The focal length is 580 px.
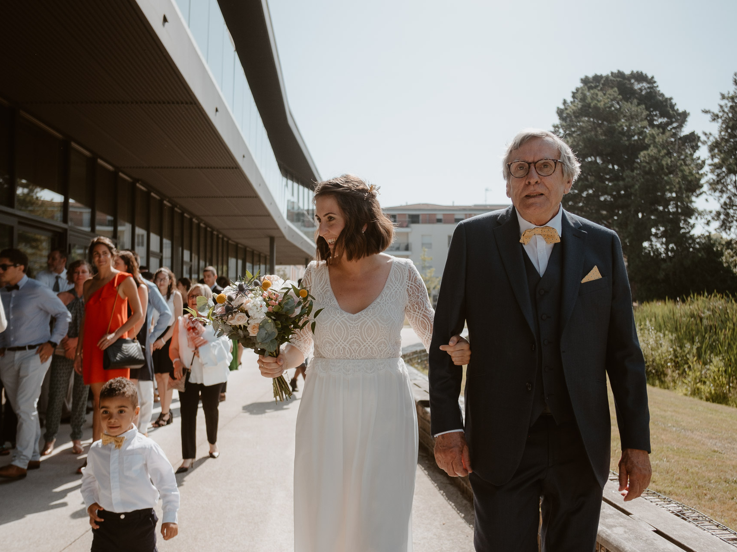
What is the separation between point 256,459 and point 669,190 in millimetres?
38933

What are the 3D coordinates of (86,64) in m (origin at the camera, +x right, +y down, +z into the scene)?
(-3.14, -2.36, 6.50)

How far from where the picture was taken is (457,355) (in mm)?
2430

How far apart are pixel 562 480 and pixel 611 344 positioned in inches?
24.0

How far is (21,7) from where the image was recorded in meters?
5.21

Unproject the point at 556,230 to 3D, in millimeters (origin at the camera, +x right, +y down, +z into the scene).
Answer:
(828, -202, 2568)

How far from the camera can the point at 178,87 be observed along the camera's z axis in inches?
285

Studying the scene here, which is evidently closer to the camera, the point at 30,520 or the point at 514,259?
the point at 514,259

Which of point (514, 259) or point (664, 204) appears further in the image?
point (664, 204)

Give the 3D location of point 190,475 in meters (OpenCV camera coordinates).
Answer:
(-1.75, 1.96, 5.70)

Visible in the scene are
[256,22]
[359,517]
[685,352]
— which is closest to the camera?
[359,517]

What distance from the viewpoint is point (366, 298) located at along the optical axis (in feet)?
10.6

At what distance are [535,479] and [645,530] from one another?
984mm

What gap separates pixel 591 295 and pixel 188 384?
4826mm

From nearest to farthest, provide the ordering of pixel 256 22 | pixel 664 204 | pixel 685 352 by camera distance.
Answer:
1. pixel 685 352
2. pixel 256 22
3. pixel 664 204

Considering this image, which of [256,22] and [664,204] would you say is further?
[664,204]

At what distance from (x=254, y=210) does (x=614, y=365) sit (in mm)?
15289

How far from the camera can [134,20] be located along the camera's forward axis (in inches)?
212

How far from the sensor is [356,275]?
3342mm

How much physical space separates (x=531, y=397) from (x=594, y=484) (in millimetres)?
450

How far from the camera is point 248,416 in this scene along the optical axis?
8.50 m

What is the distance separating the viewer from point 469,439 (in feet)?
8.29

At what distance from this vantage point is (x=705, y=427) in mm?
6859
